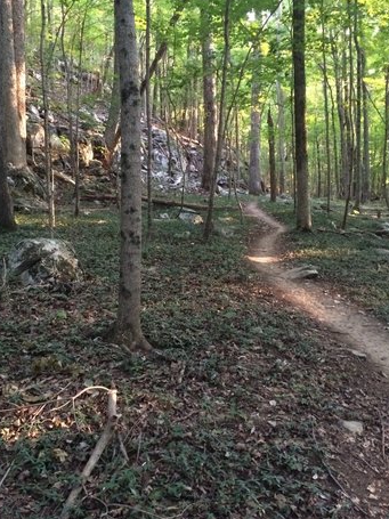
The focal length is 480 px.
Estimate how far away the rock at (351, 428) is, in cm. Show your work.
Edges: (342, 426), (363, 427)
True size ~ 19.0 cm
Apparent size = sqrt((363 - 342)**2 + (427 - 426)**2) = 21 px
Distance from the camera = focal length * true size / apparent size = 480 * 19.0 / 21 = 434.3 cm
